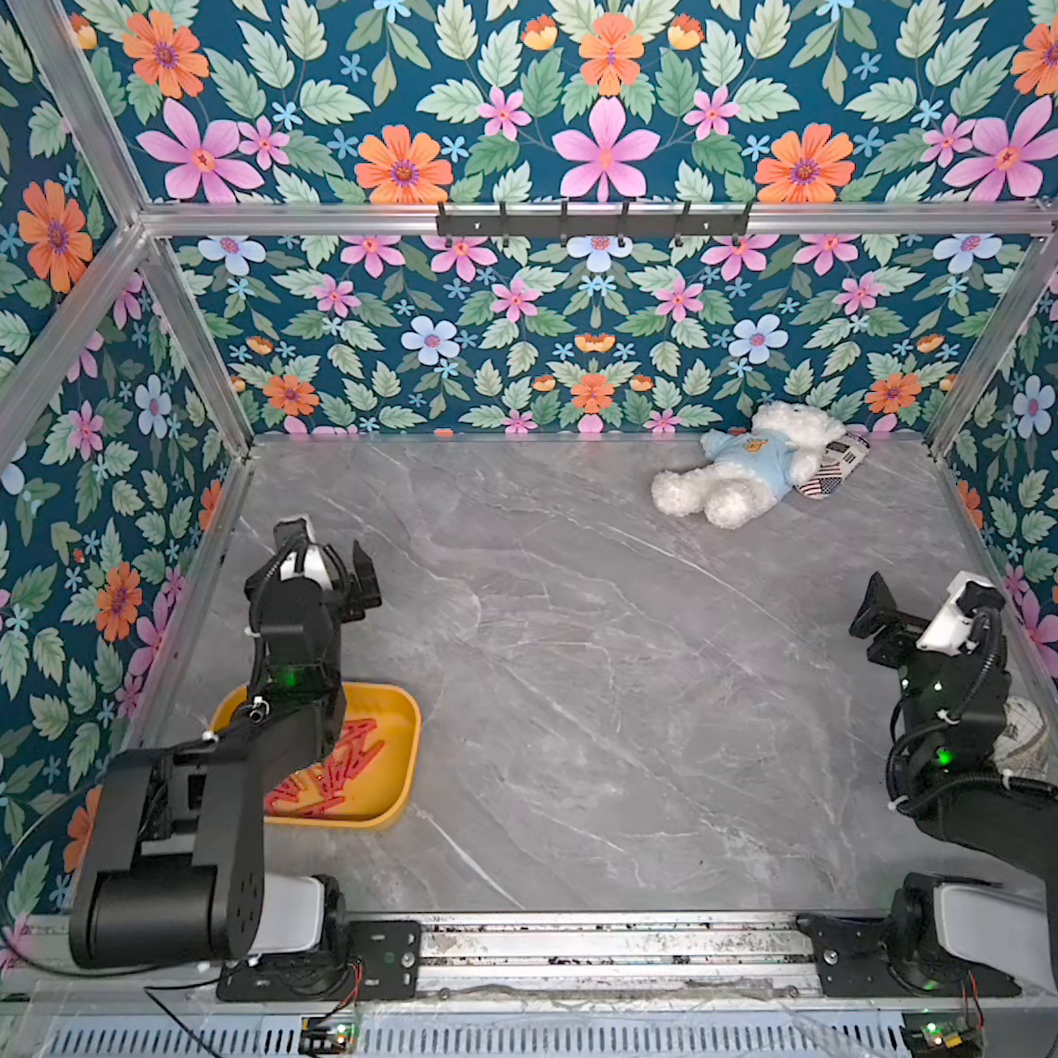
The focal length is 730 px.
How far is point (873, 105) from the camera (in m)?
0.85
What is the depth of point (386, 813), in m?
0.79
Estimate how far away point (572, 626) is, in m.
1.00
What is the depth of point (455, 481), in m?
1.17
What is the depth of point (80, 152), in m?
0.86
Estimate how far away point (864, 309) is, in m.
1.08
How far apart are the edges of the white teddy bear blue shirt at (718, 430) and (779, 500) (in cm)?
16.0
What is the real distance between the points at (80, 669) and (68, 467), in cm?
24.3
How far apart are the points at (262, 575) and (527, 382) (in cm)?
53.3
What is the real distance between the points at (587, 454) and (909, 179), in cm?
58.9
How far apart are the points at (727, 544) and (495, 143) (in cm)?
63.4
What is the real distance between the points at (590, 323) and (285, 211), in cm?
44.4
